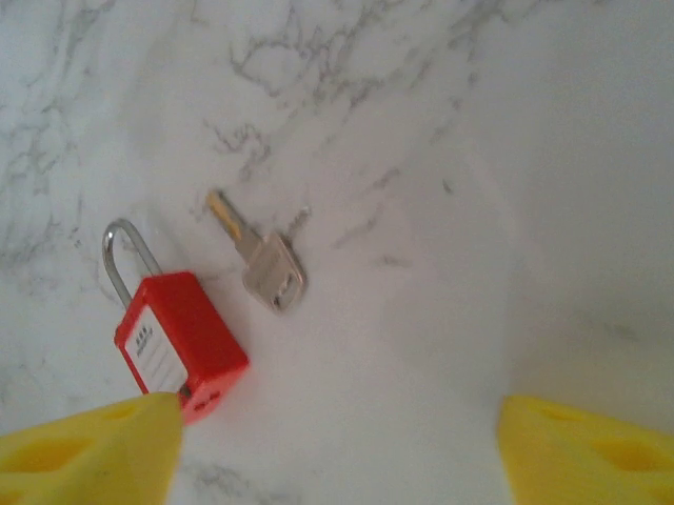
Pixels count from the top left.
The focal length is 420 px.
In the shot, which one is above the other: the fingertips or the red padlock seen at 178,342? the red padlock seen at 178,342
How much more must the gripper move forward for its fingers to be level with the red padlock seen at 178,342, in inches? 1.7
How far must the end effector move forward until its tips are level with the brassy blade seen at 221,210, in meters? 0.068
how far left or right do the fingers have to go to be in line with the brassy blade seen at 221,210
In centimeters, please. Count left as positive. 4.1
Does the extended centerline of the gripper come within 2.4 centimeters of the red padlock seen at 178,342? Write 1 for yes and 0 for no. 0
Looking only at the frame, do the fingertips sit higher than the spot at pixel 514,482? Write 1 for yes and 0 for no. 1
